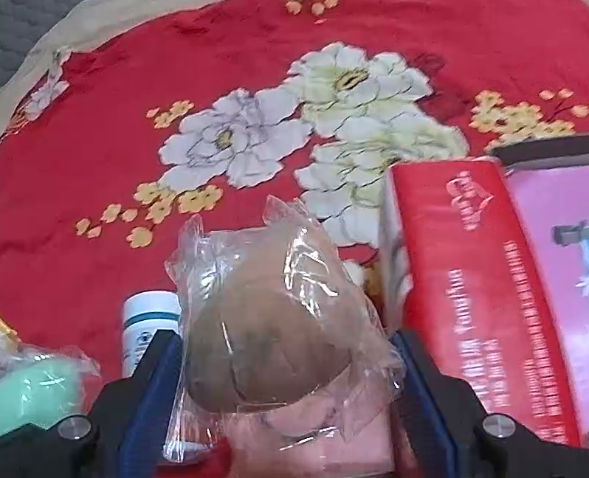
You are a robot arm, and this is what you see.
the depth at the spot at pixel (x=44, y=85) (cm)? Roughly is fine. 66 cm
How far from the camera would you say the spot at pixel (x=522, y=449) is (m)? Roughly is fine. 0.07 m
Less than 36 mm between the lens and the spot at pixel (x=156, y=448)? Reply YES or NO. NO
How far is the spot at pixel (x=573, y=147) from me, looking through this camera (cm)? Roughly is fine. 30 cm
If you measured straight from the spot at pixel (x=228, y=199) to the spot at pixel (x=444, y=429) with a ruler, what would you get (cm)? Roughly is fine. 32 cm
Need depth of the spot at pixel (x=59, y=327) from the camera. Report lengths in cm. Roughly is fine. 33 cm
